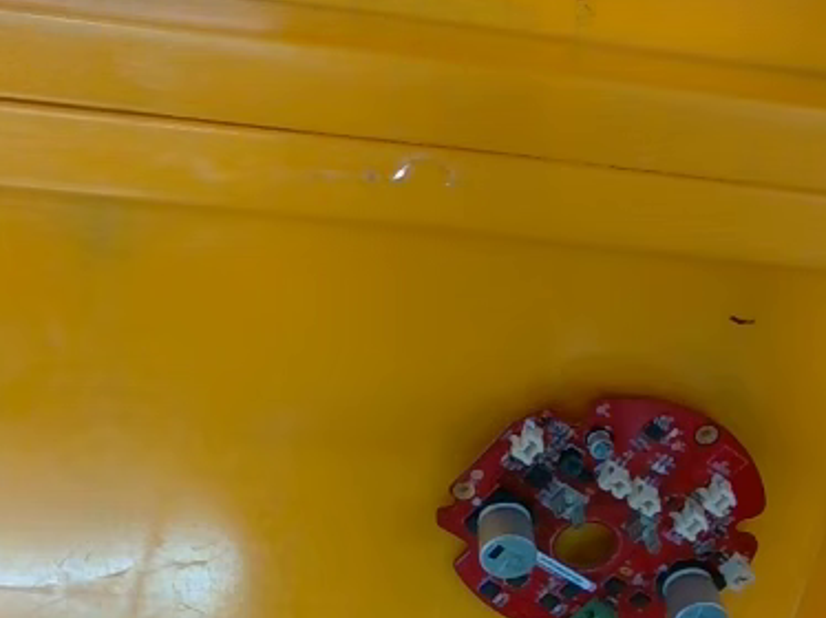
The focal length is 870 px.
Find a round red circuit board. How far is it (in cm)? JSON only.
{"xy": [679, 482], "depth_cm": 24.5}
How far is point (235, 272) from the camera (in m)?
0.228
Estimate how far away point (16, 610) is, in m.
0.263
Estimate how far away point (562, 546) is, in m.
0.262
